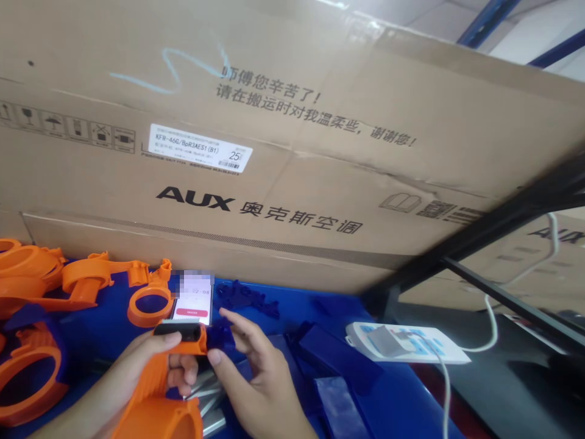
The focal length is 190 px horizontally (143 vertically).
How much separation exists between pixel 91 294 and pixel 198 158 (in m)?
0.374

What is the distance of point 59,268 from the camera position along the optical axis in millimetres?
243

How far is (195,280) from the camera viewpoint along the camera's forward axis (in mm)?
409

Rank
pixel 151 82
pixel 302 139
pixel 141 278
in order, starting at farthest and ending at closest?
pixel 141 278 → pixel 302 139 → pixel 151 82

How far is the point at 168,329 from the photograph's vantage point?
192mm

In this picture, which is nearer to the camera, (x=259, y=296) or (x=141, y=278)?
(x=141, y=278)

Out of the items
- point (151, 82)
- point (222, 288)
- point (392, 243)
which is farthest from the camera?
point (392, 243)

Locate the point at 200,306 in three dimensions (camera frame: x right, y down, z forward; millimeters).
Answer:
(-179, 235, 361)

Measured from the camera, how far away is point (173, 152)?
23.6 cm

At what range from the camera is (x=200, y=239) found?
1.185ft

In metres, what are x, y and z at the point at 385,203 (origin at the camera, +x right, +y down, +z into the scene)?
(0.146, -0.039, 0.420)

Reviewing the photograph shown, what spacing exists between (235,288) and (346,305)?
0.964ft

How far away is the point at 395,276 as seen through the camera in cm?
59.0

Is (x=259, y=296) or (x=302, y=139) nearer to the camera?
(x=302, y=139)

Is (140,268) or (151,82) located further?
(140,268)

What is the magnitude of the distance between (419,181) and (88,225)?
23.13 inches

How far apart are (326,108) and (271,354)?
40.5 centimetres

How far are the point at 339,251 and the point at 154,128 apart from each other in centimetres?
46.1

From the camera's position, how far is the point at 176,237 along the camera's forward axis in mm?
342

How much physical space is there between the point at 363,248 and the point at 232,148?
1.254 feet

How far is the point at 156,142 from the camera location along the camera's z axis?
0.219m

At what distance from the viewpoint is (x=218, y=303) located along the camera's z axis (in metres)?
0.390

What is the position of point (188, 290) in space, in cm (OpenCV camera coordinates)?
(-21.6, 20.6, 37.7)
